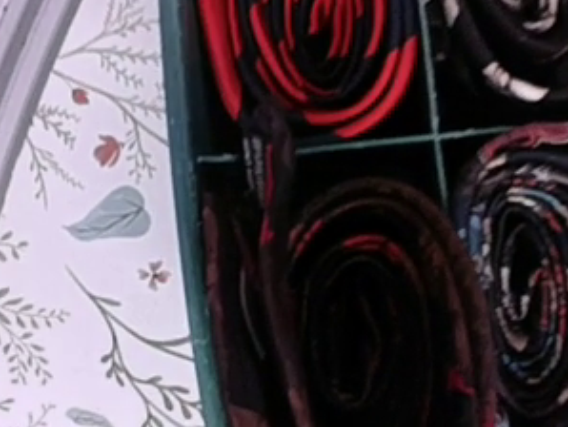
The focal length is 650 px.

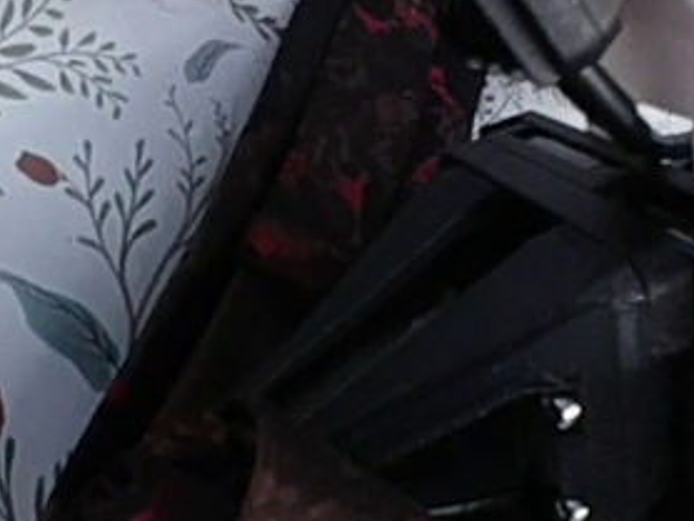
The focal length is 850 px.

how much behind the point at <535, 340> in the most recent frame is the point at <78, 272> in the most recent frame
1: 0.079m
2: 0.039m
2

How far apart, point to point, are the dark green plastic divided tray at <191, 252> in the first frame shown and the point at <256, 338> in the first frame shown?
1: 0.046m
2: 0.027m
2

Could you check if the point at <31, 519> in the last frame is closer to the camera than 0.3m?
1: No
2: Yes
2

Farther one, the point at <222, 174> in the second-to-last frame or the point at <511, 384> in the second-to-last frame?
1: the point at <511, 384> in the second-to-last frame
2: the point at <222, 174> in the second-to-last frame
1

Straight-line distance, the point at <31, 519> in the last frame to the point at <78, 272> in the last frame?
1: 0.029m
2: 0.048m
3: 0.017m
2

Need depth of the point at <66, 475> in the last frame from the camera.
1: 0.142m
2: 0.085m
1

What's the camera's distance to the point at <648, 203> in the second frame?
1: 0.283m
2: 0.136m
2

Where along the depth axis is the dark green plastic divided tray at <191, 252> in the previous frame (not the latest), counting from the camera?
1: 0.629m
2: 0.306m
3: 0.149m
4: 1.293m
3

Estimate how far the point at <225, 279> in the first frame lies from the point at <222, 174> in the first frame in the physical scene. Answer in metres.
0.029m

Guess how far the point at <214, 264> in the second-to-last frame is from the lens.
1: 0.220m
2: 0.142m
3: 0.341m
2

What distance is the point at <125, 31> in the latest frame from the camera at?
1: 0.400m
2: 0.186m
2

